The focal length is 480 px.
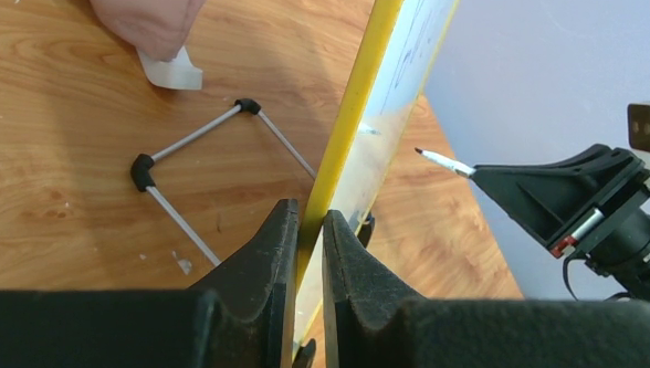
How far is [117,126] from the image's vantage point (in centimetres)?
29.7

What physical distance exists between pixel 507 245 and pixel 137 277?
2.410ft

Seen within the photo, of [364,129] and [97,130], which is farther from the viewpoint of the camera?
[97,130]

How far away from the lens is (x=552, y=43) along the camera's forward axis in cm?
79.7

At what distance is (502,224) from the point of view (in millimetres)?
862

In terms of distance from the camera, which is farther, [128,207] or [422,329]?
[128,207]

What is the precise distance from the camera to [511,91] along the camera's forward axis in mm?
839

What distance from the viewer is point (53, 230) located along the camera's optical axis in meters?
0.24

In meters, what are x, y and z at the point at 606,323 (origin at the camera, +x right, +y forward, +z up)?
(0.020, 0.035, -0.010)

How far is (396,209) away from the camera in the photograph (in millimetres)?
561

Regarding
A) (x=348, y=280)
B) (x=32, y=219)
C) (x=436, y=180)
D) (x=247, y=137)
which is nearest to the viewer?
(x=348, y=280)

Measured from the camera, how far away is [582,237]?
38.2cm

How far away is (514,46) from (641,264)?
0.54 m

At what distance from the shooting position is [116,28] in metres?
0.31

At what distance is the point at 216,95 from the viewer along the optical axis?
388mm

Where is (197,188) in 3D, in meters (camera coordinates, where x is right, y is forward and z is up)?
(-0.089, 0.330, -0.003)

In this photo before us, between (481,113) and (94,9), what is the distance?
2.333ft

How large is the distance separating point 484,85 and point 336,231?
2.690ft

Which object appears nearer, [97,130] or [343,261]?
[343,261]

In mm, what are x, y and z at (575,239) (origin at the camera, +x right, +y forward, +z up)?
(197, 383, -43)

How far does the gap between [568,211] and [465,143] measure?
508mm

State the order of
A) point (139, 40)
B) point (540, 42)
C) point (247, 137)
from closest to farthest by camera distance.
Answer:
point (139, 40), point (247, 137), point (540, 42)

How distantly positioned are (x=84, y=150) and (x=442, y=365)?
28.2 cm
